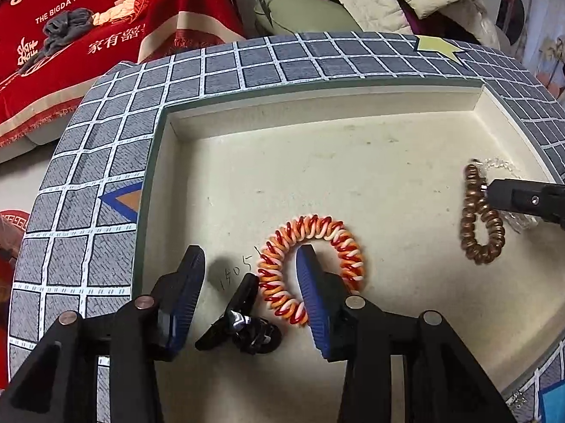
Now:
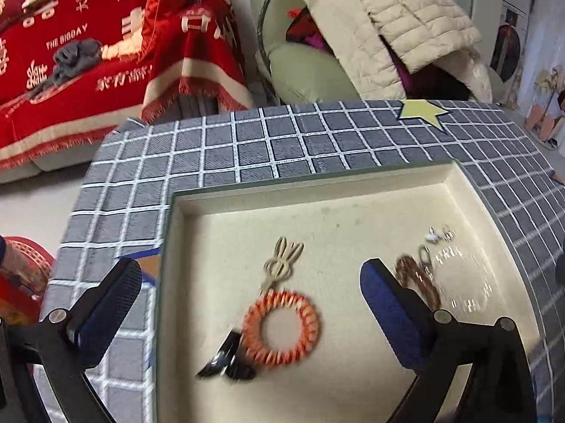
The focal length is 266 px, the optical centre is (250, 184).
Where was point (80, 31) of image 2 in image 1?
[70, 1]
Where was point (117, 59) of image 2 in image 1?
[109, 23]
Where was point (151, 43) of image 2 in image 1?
[143, 3]
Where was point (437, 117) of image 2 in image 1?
[455, 54]
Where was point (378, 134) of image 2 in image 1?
[397, 61]
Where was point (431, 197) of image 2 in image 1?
[465, 122]
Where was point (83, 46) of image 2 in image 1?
[73, 15]
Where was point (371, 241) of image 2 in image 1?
[412, 160]
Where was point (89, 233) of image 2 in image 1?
[70, 174]
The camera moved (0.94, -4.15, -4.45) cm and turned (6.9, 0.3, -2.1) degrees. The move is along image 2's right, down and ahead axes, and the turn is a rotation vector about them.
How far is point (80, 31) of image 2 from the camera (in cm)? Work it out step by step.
Same point in image 1: (70, 1)
Lens distortion: too large to triangulate
Depth by eye: about 104.5 cm
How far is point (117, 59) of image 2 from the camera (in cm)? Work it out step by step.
Same point in image 1: (109, 23)
Lens distortion: too large to triangulate
Depth by eye: about 96.1 cm
